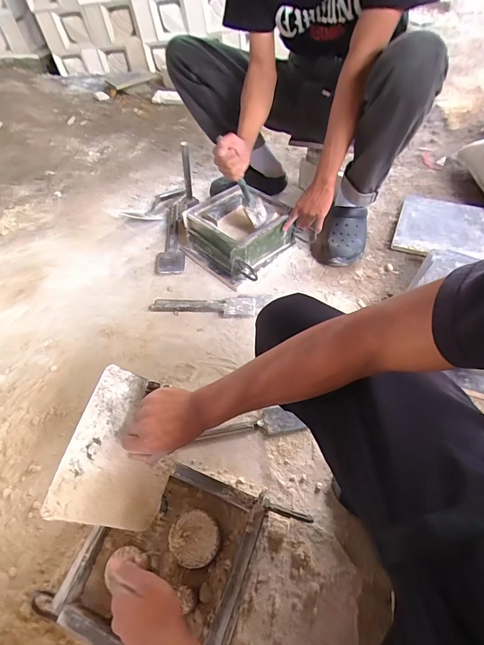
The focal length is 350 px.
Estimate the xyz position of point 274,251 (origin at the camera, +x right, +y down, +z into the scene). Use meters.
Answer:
(0.093, -0.204, 1.018)

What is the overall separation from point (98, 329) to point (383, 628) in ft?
2.795

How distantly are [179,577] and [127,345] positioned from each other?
54.0 centimetres

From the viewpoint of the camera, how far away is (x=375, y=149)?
2.567 feet

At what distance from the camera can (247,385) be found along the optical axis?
0.436 metres

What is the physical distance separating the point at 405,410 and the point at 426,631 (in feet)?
0.637

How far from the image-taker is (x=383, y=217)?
110.4cm

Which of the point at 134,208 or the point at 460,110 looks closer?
the point at 134,208

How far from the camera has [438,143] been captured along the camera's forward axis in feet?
4.724

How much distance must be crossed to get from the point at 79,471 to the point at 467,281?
0.506 m

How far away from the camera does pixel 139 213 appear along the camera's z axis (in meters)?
1.171

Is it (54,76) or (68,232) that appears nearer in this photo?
(68,232)

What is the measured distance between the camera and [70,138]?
1598 mm

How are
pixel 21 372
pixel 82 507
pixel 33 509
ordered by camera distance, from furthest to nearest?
pixel 21 372
pixel 33 509
pixel 82 507

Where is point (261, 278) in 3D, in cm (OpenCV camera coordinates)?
(5.5, -12.4, 98.6)

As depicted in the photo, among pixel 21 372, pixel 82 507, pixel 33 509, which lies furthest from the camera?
pixel 21 372

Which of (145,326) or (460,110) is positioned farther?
(460,110)

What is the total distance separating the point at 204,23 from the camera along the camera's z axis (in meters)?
1.636

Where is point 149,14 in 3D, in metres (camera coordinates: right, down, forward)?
(-0.442, -1.468, 1.673)

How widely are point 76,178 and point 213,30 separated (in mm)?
1002

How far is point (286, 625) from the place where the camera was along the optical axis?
55.6 cm

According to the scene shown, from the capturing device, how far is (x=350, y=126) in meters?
0.770

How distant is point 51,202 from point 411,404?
4.533 feet
